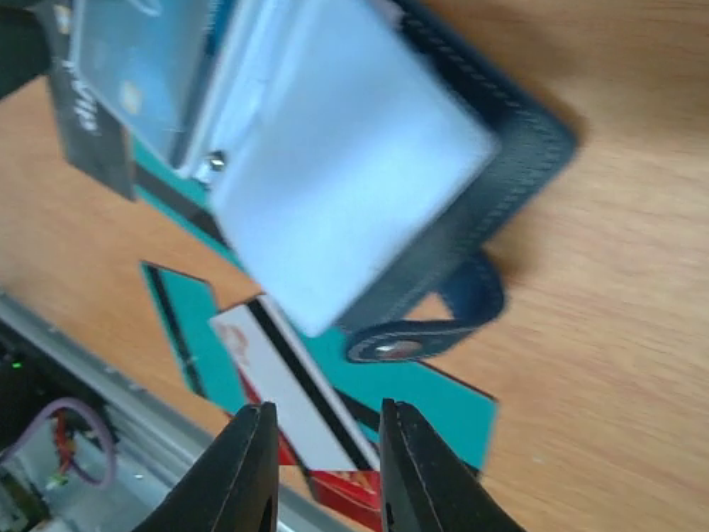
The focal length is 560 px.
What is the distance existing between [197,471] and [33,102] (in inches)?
9.77

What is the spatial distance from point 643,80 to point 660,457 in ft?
0.318

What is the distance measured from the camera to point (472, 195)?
0.440 ft

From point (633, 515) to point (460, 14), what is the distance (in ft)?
0.471

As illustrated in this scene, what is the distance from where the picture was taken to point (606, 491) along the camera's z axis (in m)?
0.165

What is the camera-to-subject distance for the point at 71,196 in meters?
0.280

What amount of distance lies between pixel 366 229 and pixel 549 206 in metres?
0.043

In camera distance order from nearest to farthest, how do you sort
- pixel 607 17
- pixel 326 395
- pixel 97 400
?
pixel 607 17 → pixel 326 395 → pixel 97 400

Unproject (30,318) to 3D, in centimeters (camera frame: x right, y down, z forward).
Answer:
(-26.6, 4.3, 44.4)

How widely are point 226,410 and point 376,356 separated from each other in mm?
187

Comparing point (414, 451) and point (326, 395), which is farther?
point (326, 395)

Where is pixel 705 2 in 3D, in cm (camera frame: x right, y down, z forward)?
(5.9, -4.4, 9.3)

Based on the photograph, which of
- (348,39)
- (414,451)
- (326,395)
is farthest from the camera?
(326,395)

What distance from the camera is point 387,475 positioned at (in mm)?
87

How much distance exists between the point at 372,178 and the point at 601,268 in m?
0.057

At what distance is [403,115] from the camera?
0.123 meters

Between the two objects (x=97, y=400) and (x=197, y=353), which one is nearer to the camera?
(x=197, y=353)

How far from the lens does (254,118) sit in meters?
0.153

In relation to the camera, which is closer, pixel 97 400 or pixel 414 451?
pixel 414 451

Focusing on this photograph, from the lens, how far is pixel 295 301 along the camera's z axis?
172 millimetres

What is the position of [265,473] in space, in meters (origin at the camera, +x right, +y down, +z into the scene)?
(-0.014, 0.033, 0.089)

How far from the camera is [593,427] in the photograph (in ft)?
0.511

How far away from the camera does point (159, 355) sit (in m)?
0.314
